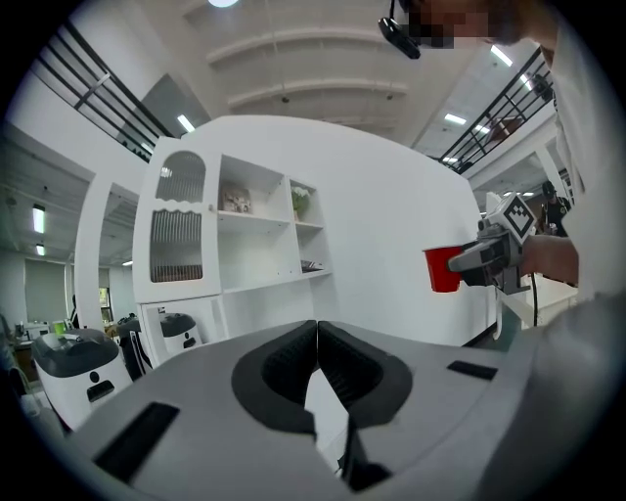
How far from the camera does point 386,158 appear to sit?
1423mm

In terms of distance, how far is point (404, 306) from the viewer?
1131 mm

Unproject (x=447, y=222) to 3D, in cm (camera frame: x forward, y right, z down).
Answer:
(135.4, 152.7, -29.6)

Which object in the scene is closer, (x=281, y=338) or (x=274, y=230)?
(x=281, y=338)

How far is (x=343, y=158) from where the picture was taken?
1380 millimetres

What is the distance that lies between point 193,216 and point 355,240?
1.11 m

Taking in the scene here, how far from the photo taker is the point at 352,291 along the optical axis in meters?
1.16

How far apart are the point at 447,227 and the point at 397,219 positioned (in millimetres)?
730

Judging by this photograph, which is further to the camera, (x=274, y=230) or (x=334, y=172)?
(x=334, y=172)

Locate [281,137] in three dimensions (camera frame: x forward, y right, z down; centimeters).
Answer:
(136.5, -36.4, -120.4)

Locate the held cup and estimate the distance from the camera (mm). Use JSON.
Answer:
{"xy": [443, 268], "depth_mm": 191}

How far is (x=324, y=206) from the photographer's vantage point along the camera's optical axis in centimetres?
125.2

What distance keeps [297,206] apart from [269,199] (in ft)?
0.68

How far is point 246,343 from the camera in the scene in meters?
0.07

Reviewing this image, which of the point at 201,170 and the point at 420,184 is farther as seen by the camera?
the point at 420,184

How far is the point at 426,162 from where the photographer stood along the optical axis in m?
1.48

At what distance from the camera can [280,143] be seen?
1343mm

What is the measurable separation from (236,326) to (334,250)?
1061 millimetres
